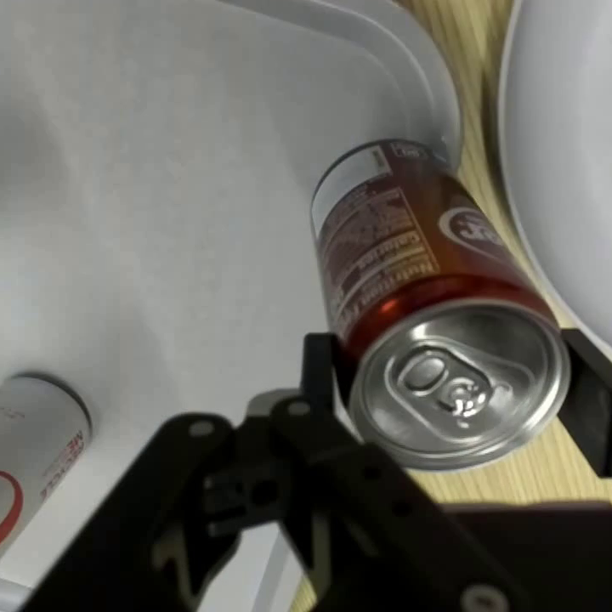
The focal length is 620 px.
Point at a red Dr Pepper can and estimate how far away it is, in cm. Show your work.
Location: (443, 320)
Edges: (332, 323), (530, 282)
Apparent span = sqrt((530 - 332)^2 + (323 - 282)^2) = 202 px
Actual span: about 4.9 cm
Distance = focal length * actual span / apparent span = 620 * 4.9 / 202 = 15.0 cm
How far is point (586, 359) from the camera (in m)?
0.142
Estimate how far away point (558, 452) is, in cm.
30.2
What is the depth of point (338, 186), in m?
0.205
